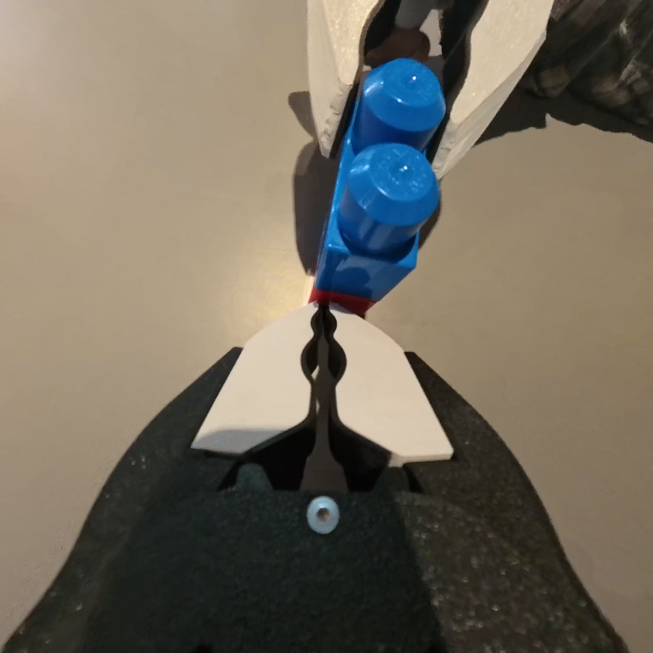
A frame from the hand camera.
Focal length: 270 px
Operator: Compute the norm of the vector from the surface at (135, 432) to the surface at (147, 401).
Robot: Around 0.015 m.
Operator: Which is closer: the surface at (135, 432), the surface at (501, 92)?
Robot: The surface at (501, 92).
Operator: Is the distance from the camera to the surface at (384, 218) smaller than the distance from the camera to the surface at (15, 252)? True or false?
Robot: True.
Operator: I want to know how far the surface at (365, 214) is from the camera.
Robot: Around 0.075 m.
